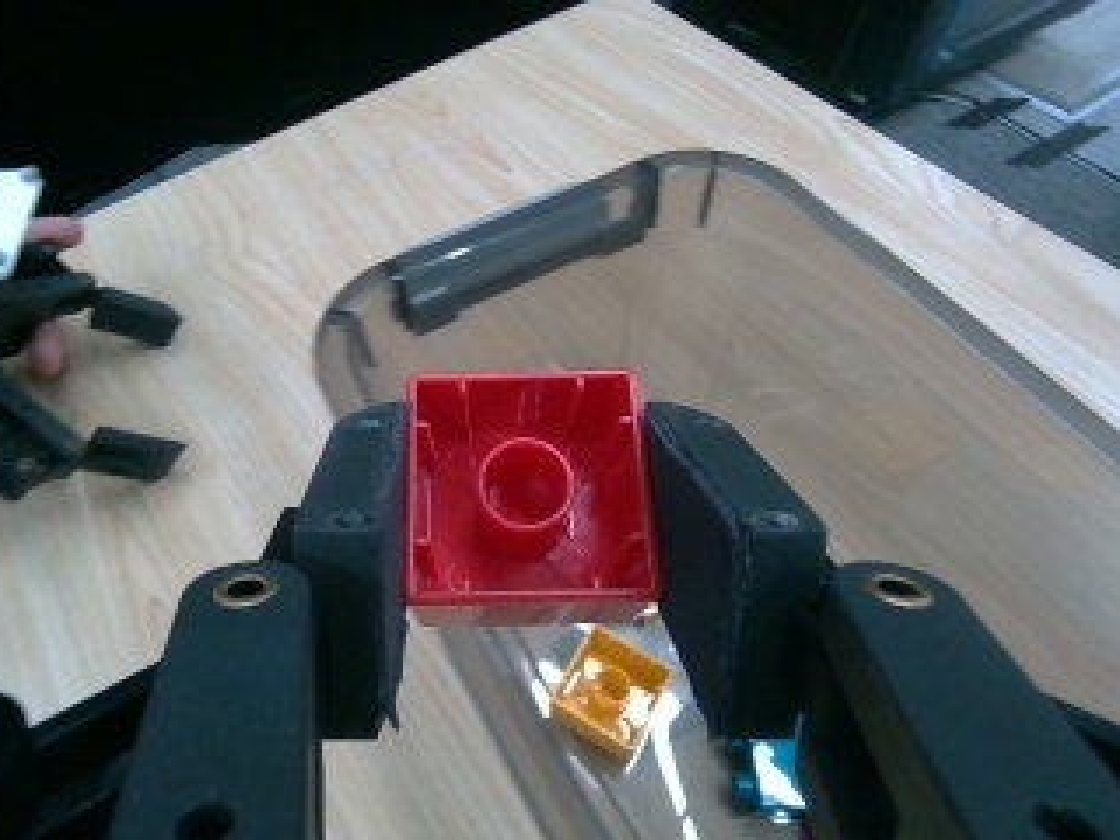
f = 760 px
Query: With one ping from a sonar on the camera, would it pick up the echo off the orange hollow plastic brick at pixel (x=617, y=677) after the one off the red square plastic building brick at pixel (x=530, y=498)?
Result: Yes
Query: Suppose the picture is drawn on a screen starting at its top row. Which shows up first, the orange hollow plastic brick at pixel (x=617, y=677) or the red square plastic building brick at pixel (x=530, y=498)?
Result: The red square plastic building brick
